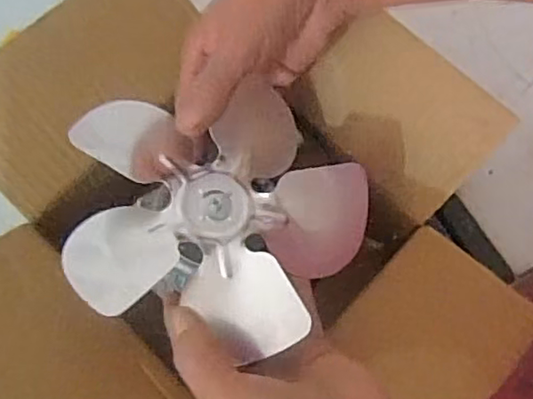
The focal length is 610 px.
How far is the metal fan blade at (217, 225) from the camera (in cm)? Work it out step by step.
Edges: (65, 240), (363, 240)
Real size ~ 18.9 cm
Size in the image = 363 - 65 = 298 px
Depth = focal length * real size / size in the image = 610 * 18.9 / 298 = 38.7 cm
